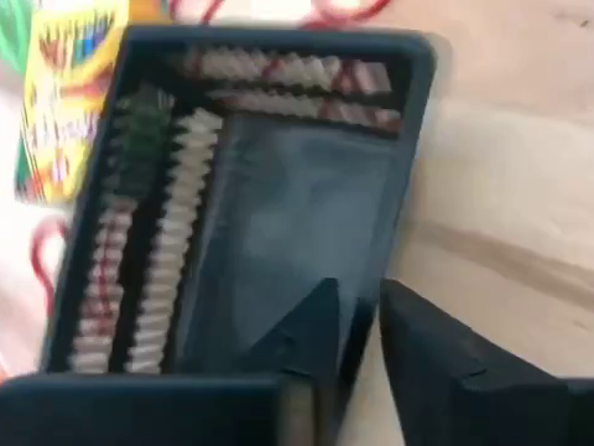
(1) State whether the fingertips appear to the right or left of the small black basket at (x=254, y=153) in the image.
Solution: Right
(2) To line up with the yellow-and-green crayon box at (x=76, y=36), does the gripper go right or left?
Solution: Left
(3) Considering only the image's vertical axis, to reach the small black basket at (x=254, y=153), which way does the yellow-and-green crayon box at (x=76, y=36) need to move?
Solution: Down
